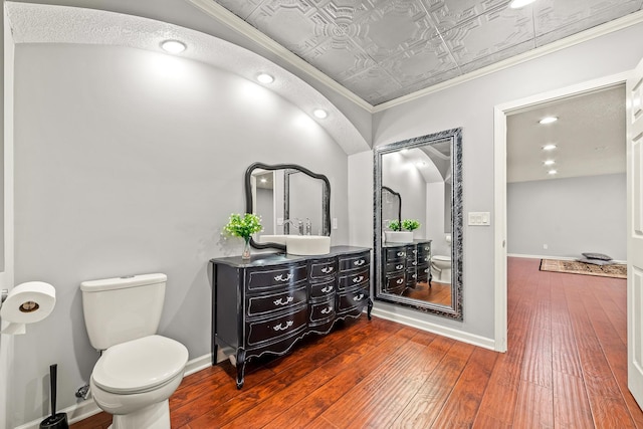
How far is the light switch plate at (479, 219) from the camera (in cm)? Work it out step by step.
Endpoints: (467, 218), (490, 218)
Actual size ≈ 21.4 cm
Apparent size = 490 - 467 = 23 px
Focal length ≈ 270 px
Distance = focal length · actual size / apparent size = 270 · 21.4 / 23 = 251.2 cm
